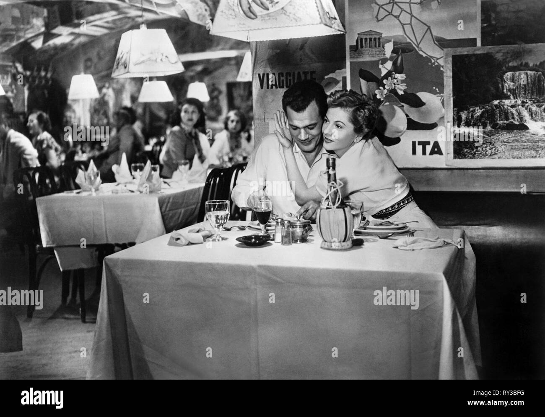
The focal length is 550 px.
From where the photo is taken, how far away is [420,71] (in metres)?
2.64

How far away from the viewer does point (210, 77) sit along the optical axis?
6109 mm

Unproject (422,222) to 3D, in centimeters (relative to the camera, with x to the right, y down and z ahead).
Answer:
(63, 6, 231)

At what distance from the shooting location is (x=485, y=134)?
2561 millimetres

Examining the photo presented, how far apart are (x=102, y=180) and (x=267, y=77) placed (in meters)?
3.51

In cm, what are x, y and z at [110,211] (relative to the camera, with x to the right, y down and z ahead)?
(-90, 2, 304)

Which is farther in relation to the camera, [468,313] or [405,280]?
[468,313]

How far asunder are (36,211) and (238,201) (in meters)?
1.30

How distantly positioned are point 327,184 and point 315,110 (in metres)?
1.02

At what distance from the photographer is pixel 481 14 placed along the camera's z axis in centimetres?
249

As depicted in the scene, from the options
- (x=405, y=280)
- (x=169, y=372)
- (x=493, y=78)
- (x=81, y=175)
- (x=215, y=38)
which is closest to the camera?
(x=405, y=280)

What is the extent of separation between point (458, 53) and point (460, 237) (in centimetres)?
123

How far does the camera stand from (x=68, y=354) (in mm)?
2406

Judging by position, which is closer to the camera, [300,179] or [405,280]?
[405,280]

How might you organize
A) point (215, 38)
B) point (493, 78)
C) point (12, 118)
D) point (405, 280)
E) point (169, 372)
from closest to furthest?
point (405, 280)
point (169, 372)
point (493, 78)
point (12, 118)
point (215, 38)

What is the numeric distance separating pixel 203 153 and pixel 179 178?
7.99ft

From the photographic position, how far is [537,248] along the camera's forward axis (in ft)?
8.23

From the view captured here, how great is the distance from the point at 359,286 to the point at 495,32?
1.66m

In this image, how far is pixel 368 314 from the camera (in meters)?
1.44

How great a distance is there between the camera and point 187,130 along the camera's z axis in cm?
634

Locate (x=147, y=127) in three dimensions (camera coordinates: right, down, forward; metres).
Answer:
(-1.42, -0.92, 6.21)

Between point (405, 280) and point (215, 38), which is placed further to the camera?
point (215, 38)

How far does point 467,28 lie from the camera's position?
2.52m
